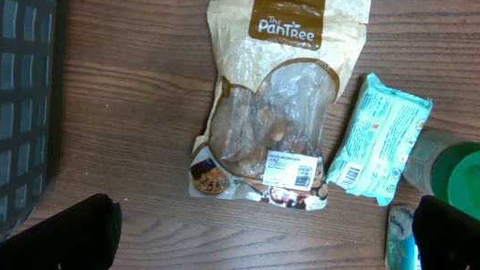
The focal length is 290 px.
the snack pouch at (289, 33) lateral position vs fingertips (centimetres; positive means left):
-3.0
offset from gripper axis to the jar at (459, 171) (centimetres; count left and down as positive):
[-16.9, 8.2]
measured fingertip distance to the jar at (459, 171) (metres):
0.225
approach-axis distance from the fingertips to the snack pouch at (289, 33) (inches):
8.3
